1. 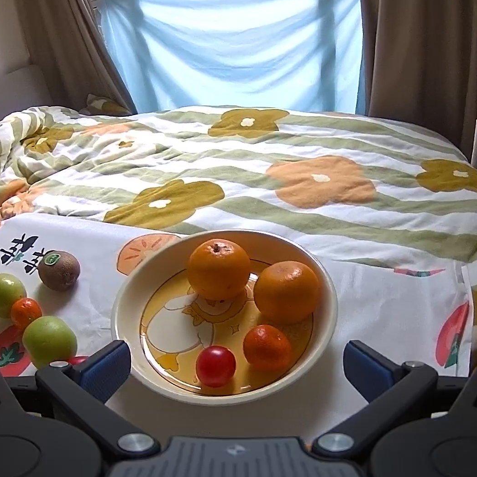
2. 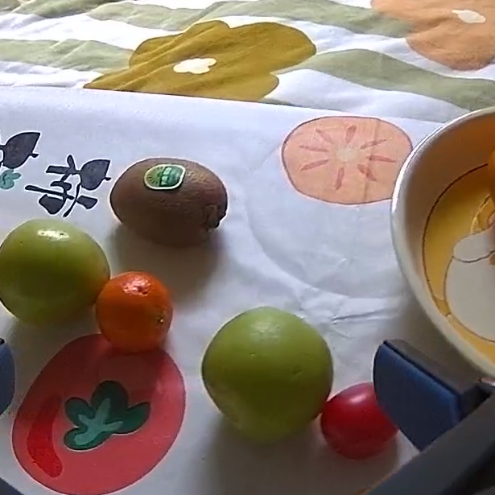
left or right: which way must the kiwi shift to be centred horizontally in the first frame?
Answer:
right
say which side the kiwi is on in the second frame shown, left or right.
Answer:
left
